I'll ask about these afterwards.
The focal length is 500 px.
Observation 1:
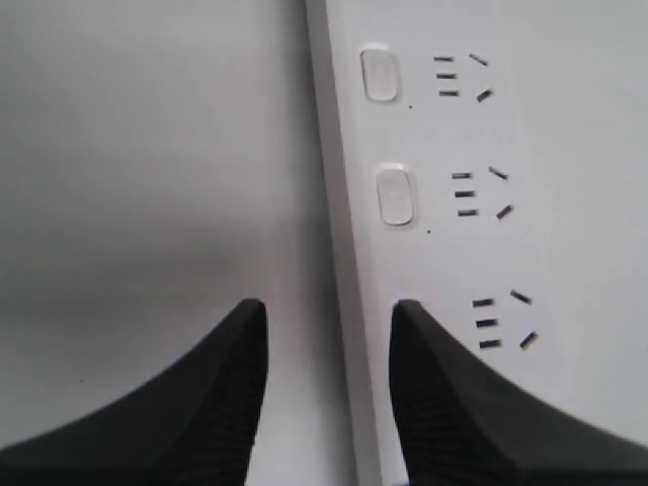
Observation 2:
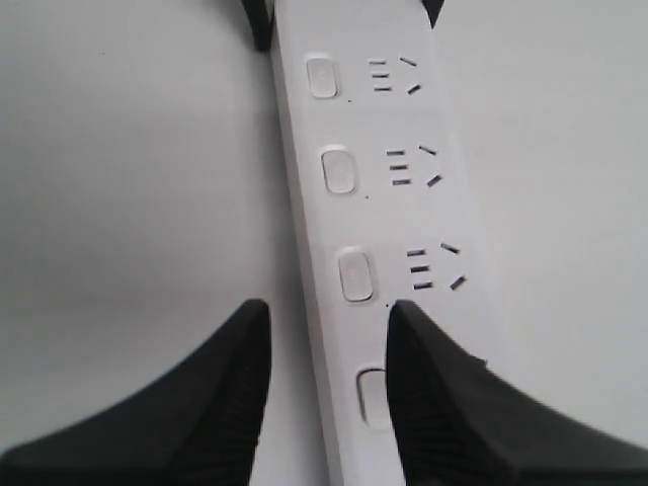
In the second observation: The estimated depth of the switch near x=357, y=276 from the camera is 18.1 centimeters.
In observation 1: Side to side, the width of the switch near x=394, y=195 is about 1.2 centimeters.
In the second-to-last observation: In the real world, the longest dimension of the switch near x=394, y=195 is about 1.8 centimeters.
